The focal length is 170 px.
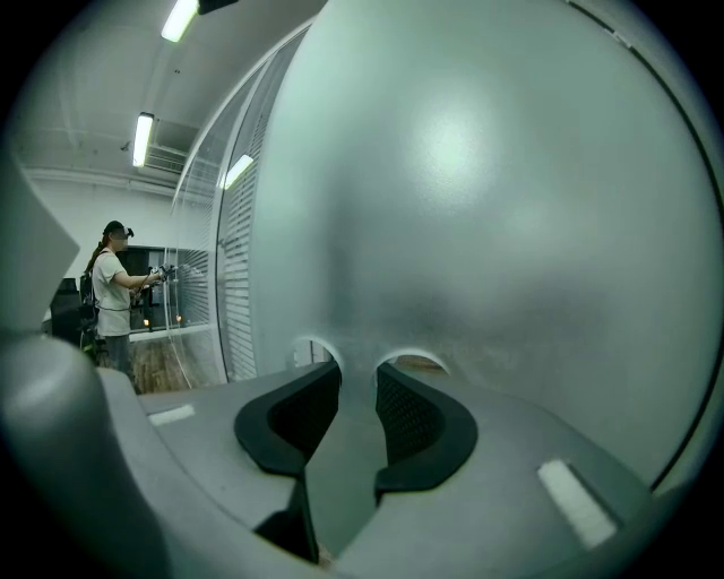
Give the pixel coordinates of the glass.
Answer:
[485,204]

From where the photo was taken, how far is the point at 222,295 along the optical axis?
15.29 inches

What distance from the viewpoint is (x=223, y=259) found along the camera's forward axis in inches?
14.83
